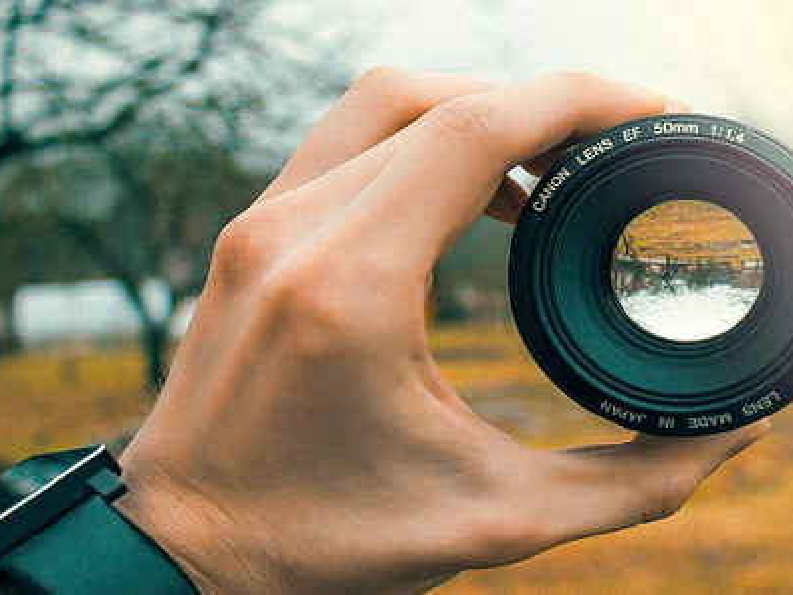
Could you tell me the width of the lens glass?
33 mm.
